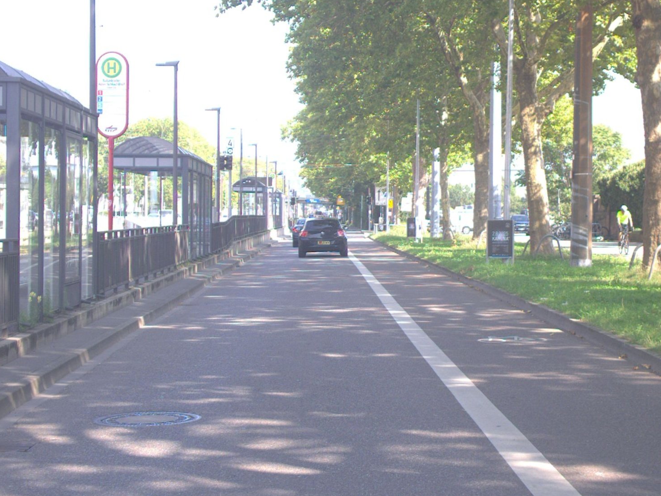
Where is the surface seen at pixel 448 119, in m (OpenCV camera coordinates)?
(5.44, -5.91, 71.23)

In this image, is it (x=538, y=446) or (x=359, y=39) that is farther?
(x=359, y=39)

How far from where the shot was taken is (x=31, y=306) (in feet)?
51.0

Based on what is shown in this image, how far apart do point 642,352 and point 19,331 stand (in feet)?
20.1

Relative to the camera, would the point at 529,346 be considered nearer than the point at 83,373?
No

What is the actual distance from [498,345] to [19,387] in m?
6.30

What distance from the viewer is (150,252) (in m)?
25.9

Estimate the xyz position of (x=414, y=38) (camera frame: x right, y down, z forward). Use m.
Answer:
(2.63, -6.49, 48.11)

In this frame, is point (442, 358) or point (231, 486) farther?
point (442, 358)

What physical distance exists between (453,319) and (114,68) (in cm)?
738

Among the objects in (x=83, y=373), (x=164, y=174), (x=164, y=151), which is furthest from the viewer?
(x=164, y=151)

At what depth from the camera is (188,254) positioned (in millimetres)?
33083

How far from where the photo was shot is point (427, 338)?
18209mm

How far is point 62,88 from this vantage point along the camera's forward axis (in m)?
18.9

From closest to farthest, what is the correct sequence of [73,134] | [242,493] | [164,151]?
[242,493], [73,134], [164,151]

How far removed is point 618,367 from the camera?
1477 cm

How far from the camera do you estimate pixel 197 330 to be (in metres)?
20.0

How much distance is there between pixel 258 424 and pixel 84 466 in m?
1.99

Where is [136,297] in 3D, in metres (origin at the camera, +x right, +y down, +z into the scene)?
(-2.88, 0.72, 22.87)

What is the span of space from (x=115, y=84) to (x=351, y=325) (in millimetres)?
6849

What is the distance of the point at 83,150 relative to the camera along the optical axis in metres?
18.8

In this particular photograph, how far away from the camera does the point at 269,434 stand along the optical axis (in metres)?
10.8

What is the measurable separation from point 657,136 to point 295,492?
22030 mm
